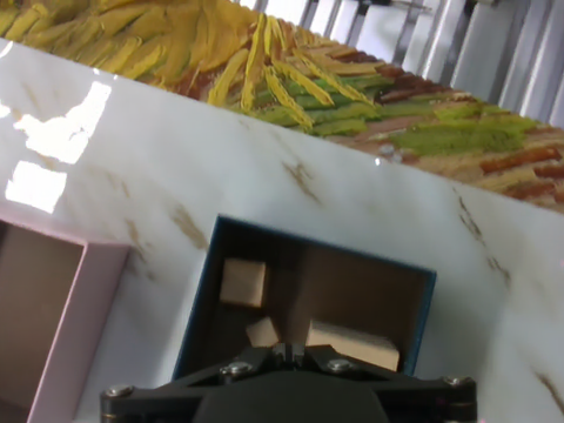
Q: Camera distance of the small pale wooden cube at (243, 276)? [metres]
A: 0.384 metres
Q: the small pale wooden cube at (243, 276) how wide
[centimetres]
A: 3.1 centimetres
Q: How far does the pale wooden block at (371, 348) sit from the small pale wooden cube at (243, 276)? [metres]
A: 0.104 metres
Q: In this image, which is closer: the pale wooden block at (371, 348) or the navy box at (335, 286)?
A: the pale wooden block
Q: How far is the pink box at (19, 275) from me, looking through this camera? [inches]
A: 16.7 inches
